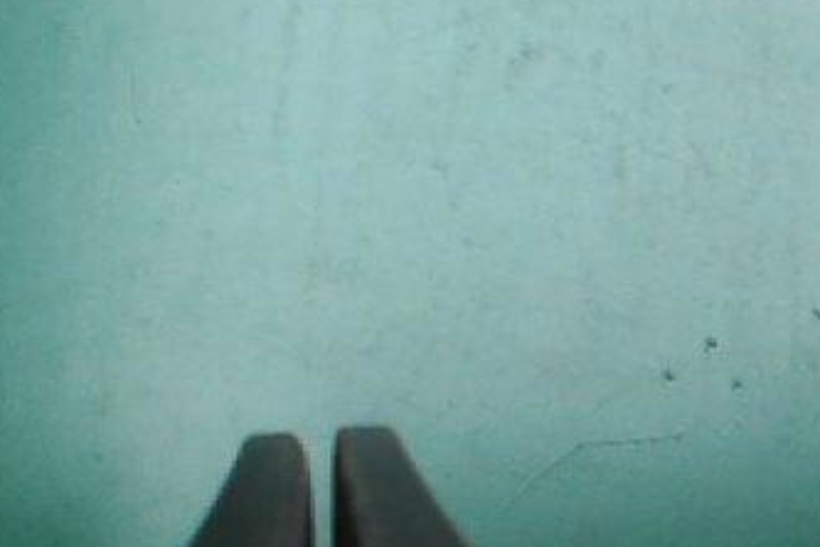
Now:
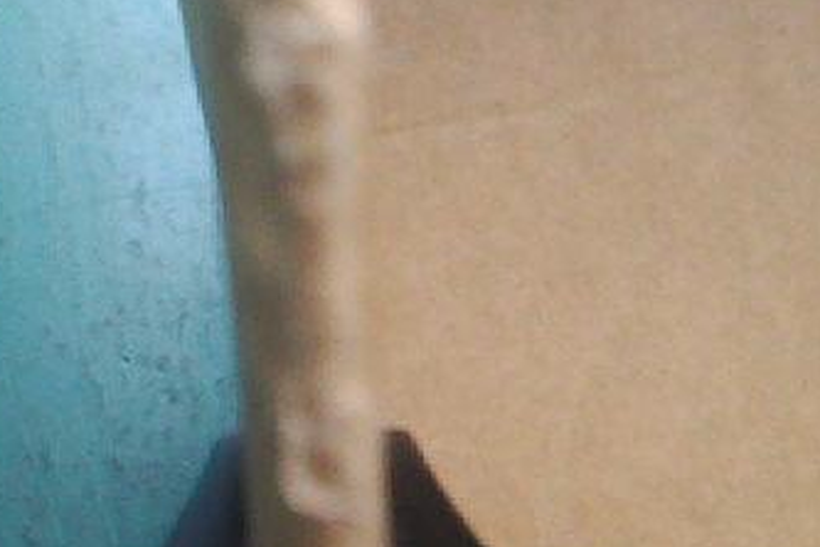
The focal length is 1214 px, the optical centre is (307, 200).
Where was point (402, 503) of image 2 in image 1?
on the gripper
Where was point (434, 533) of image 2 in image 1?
on the gripper
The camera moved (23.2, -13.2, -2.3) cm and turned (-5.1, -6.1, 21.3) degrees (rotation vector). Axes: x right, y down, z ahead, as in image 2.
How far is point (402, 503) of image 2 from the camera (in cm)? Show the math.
Match in image 1: it moves with the camera, so can't triangulate
Depth by eye ~ 9.9 cm
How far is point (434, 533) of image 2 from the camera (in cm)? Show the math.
Match in image 1: it moves with the camera, so can't triangulate
Depth by eye ~ 9.4 cm
